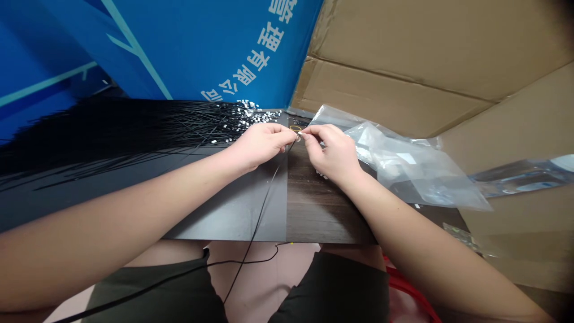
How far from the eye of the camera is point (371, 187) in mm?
220

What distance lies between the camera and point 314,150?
0.236m

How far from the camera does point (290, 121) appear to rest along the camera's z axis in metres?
0.436

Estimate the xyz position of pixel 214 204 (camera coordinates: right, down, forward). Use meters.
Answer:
(-0.112, 0.092, 0.235)

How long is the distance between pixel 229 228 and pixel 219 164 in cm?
12.9

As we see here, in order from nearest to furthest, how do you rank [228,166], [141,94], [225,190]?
[228,166]
[225,190]
[141,94]

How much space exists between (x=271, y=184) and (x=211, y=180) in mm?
121

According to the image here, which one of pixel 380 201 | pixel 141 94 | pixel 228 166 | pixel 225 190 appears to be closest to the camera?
pixel 228 166

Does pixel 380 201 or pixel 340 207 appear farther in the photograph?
pixel 340 207

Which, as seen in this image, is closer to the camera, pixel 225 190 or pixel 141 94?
pixel 225 190

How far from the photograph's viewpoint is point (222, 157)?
0.182 meters

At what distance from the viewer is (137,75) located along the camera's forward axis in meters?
0.278

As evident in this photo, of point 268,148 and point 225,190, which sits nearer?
point 268,148

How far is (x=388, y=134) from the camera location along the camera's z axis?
1.369 ft

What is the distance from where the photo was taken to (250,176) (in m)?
0.283

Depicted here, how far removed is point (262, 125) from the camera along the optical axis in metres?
0.218

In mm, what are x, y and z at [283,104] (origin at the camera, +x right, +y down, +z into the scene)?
(7, -244, 455)

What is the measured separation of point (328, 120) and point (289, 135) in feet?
0.845

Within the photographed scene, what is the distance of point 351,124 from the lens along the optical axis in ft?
1.391

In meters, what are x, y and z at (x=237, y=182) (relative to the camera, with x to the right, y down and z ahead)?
(-0.085, 0.049, 0.272)

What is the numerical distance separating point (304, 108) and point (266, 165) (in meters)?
0.277

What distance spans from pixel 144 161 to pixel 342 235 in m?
0.389

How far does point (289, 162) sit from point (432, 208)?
1.169ft
